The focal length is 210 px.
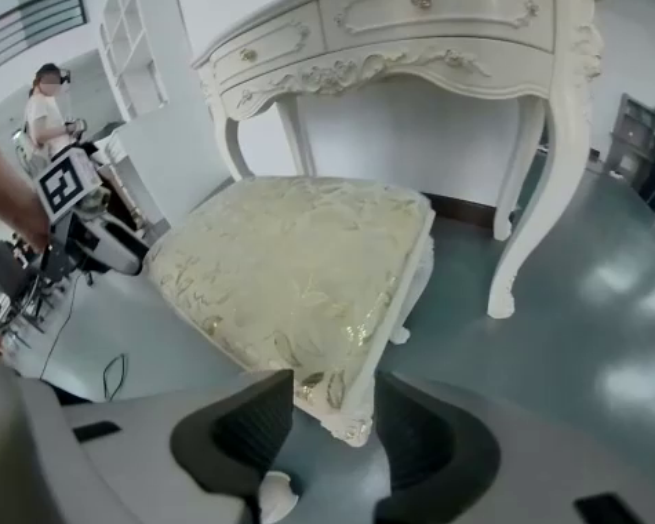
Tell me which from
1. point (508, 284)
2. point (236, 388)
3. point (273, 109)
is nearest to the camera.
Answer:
point (236, 388)

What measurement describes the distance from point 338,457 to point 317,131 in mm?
1177

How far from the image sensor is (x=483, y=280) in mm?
590

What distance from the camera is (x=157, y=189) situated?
1044 millimetres

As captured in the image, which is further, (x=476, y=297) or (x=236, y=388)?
(x=476, y=297)

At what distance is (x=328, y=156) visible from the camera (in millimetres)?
971

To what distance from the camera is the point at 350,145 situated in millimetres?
871

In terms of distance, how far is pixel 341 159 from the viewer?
3.110 ft

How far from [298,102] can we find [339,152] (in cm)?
30.3

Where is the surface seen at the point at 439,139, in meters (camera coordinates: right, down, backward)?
(0.409, -0.460, -0.657)

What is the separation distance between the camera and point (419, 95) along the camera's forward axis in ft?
1.92

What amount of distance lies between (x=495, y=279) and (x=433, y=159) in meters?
0.53

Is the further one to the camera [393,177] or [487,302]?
[393,177]

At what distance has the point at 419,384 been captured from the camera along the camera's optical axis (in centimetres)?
7.2

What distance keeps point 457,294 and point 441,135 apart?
57.3 centimetres

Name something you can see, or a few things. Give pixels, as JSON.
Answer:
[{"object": "ornate white table", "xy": [424, 13]}]

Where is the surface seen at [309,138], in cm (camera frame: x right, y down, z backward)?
(-9.2, -61.0, -95.0)

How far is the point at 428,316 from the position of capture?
568 mm
